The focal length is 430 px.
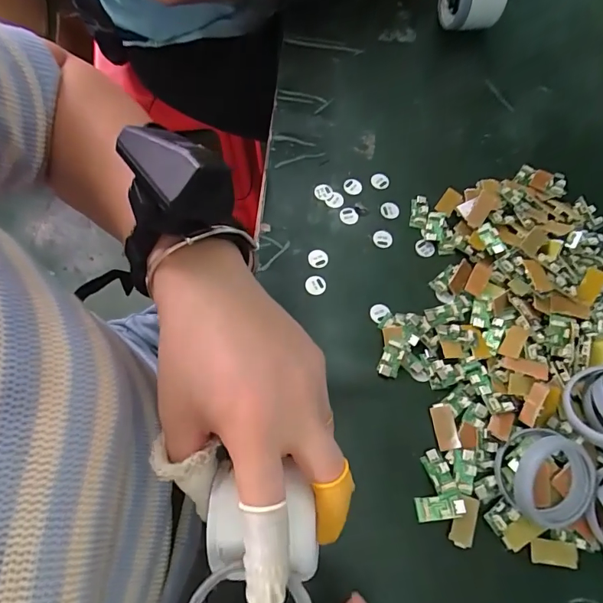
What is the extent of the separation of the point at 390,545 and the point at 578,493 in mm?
132

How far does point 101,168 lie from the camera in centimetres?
25.9

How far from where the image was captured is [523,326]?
34.7 cm

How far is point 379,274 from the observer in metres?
0.375

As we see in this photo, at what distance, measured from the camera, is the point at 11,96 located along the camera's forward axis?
236 mm

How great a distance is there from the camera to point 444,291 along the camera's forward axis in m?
0.372

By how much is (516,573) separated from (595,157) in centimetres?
44.4

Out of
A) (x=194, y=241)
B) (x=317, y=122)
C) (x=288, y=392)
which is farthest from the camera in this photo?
(x=317, y=122)

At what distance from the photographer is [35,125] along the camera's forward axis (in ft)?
0.804

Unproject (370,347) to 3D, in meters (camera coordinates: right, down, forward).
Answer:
(0.055, 0.037, 0.343)

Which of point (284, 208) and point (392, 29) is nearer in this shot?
point (284, 208)

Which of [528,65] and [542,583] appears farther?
[528,65]

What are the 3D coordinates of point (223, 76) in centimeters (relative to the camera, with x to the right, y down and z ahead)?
(-13.5, -39.1, 75.0)

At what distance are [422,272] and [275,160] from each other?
0.575 ft

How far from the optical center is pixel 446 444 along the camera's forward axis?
0.311m

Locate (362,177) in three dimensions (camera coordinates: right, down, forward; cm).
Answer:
(5.8, -11.8, 41.3)

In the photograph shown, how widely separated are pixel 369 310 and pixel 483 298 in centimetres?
9.8

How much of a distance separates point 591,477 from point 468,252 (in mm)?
195

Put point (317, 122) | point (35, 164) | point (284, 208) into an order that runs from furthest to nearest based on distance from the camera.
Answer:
point (317, 122) → point (284, 208) → point (35, 164)

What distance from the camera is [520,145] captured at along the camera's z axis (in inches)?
18.00

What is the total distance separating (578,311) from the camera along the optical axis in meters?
0.358

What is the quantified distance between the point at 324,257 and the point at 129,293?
0.798 ft
